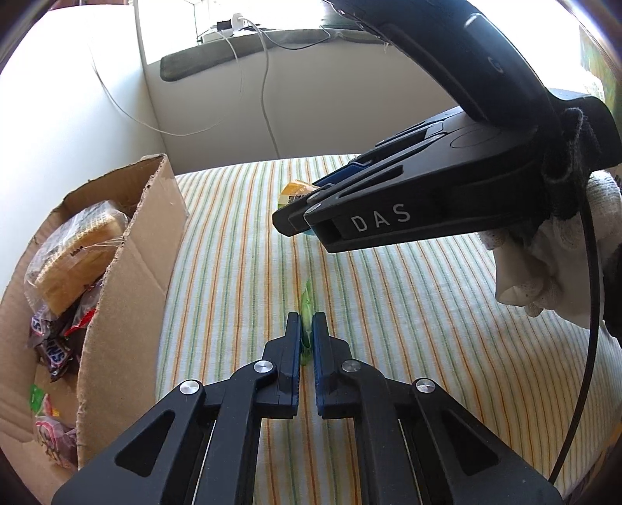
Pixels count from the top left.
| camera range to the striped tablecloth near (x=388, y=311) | 13 cm. |
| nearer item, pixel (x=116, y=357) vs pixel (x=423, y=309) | Pixel (x=116, y=357). |
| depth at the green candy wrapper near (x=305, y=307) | 13 cm. |
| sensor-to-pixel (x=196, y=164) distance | 57 cm. |
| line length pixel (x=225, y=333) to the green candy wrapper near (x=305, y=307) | 5 cm. |
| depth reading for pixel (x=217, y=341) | 12 cm. |
